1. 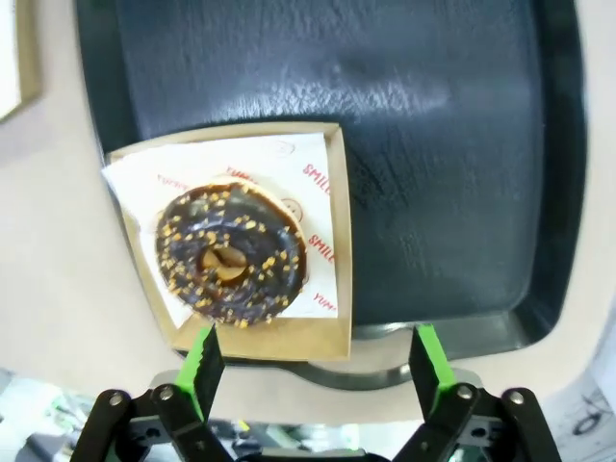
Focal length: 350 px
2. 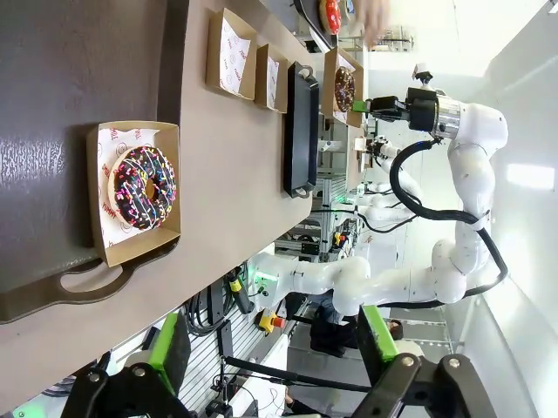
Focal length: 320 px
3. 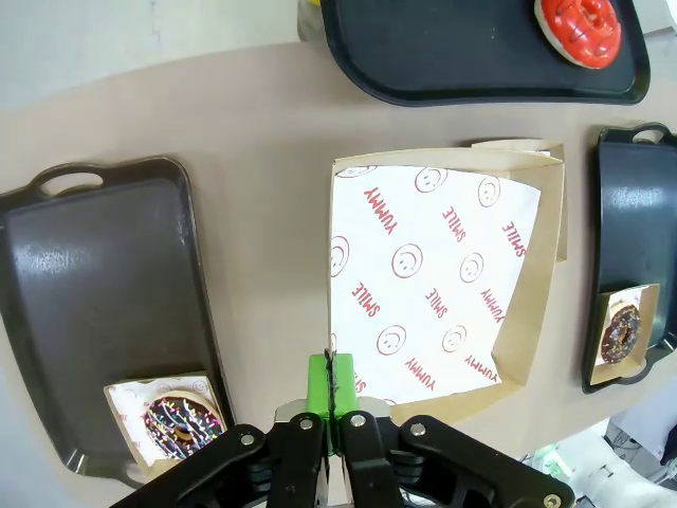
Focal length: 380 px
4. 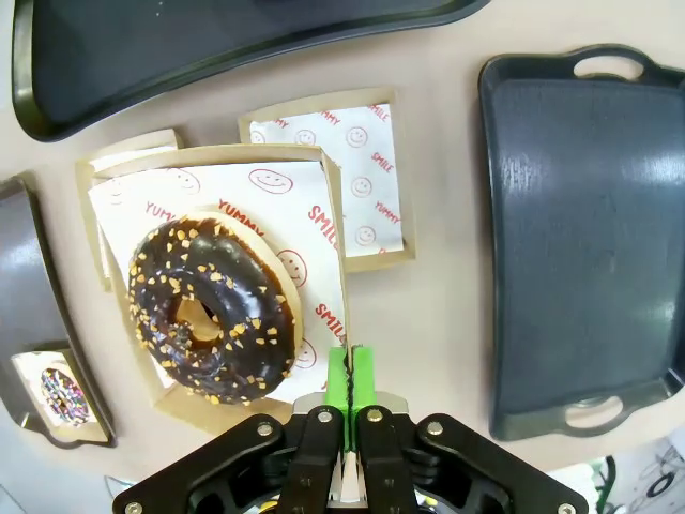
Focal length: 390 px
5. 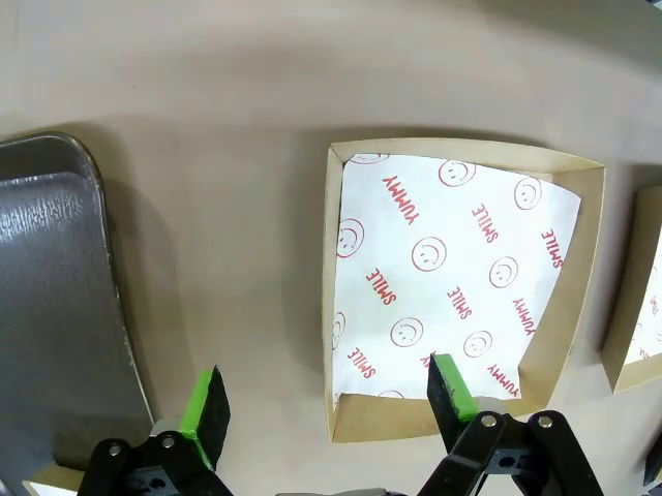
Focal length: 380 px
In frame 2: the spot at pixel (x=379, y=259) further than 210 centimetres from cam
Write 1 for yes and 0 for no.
1

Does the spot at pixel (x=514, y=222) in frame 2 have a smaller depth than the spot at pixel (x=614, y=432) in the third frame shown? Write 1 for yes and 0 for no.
0

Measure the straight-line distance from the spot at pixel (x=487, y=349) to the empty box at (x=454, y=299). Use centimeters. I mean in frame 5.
4.4 centimetres.

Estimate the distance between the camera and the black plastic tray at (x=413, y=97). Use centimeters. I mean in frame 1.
17.6 centimetres.

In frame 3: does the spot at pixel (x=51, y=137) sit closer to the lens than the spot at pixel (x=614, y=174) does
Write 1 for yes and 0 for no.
1

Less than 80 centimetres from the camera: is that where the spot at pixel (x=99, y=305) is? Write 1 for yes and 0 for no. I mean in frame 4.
1

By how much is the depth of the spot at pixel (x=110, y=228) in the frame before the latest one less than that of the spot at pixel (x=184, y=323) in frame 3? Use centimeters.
23.4 centimetres.

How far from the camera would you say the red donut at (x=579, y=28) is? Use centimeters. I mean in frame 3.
32.3 centimetres.

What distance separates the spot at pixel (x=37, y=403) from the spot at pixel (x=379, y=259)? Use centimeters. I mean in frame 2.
306.2 centimetres.

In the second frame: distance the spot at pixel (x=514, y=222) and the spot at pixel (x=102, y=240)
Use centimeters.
339.1 centimetres.

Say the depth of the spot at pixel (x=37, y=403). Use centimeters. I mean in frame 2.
28.3 centimetres.

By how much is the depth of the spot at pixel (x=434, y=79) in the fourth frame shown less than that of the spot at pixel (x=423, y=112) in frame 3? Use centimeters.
7.9 centimetres.

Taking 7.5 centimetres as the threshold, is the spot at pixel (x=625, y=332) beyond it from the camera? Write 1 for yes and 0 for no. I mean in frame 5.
1

